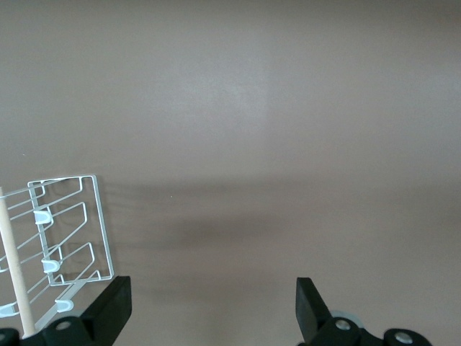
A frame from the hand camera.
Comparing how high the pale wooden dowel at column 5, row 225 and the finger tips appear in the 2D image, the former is higher.
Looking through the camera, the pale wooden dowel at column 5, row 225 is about 40.7 centimeters away.
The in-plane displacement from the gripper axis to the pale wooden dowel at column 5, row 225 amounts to 32.4 centimeters to the left and 3.1 centimeters down.
